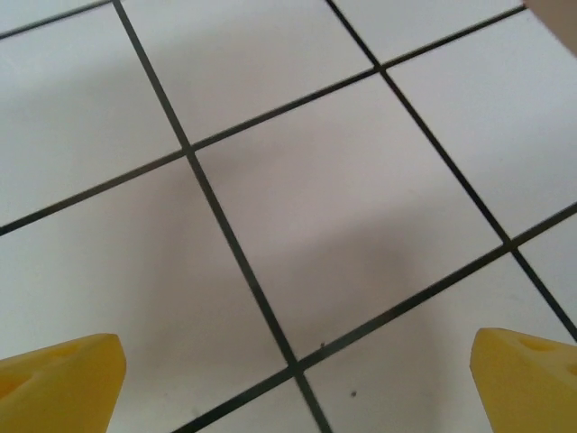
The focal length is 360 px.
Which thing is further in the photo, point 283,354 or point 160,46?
point 160,46

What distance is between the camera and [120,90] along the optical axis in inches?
6.61

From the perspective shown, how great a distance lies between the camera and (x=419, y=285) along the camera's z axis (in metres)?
0.141

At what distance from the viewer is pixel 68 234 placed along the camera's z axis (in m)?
0.144

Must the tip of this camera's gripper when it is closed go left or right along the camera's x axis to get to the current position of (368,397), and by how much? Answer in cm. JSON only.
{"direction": "right", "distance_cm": 2.7}

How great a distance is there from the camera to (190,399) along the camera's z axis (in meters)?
0.126

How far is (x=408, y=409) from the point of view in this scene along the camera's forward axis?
12.6 centimetres

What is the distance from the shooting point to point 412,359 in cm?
13.2

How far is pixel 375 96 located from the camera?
0.170 m

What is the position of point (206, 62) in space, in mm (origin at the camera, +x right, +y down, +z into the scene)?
(-40, -77, 174)

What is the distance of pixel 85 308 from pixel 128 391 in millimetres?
35

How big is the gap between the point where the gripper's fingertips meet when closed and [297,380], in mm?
43

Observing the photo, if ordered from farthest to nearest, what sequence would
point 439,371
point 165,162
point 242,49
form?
point 242,49 → point 165,162 → point 439,371

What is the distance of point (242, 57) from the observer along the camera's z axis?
17.5 cm

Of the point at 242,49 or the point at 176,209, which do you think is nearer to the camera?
the point at 176,209

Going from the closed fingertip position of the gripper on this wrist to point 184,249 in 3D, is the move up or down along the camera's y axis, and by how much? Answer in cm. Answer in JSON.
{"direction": "up", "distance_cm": 2.3}

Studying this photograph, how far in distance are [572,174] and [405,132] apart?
77mm

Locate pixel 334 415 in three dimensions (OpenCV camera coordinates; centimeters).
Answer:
(1.6, 6.9, 12.5)

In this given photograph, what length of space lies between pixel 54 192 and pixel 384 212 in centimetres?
14.0

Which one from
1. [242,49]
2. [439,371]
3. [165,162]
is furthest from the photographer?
[242,49]

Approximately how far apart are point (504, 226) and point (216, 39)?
162 mm

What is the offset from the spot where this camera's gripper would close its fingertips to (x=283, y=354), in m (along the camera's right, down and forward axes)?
(-0.004, 0.015, 0.038)

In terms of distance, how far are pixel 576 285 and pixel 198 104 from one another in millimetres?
179

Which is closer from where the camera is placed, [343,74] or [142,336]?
[142,336]

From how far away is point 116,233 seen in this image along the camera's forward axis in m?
0.145

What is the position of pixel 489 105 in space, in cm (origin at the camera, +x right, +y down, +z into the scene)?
(9.7, -5.5, 17.0)

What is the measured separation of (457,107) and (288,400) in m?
0.149
